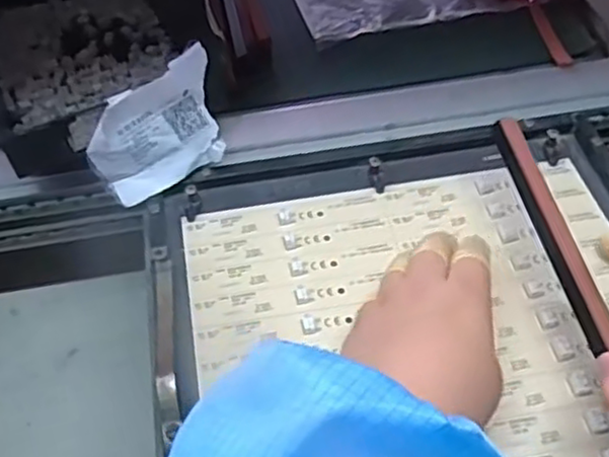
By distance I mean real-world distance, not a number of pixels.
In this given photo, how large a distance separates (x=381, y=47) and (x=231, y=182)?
17.9 cm

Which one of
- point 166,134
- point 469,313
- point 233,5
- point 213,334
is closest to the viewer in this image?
point 469,313

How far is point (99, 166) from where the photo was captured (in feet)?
1.419

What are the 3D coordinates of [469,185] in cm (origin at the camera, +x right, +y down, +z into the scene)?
(10.8, -2.8, 45.9)

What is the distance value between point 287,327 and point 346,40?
10.26 inches

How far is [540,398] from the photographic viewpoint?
1.213 feet

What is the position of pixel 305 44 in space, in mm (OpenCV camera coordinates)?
(0, -146, 544)

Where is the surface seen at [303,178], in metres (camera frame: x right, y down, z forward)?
(-0.001, -0.034, 0.467)

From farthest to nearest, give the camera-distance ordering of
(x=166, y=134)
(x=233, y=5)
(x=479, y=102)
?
(x=233, y=5), (x=479, y=102), (x=166, y=134)

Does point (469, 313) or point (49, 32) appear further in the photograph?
point (49, 32)

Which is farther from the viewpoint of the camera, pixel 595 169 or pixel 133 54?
pixel 133 54

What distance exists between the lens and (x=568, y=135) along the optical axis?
0.479 meters

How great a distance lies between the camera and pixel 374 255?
0.426 meters

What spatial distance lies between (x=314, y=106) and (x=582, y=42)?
0.726 feet

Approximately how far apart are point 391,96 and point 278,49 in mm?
100

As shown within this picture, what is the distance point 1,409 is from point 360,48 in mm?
382

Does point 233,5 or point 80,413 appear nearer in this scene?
point 80,413

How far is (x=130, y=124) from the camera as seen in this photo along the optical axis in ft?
1.395

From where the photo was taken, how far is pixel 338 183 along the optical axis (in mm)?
463

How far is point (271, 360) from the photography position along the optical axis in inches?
10.31

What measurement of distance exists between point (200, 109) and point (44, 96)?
13.9 centimetres

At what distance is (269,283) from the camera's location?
0.415m

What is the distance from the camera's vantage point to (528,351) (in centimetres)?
38.7
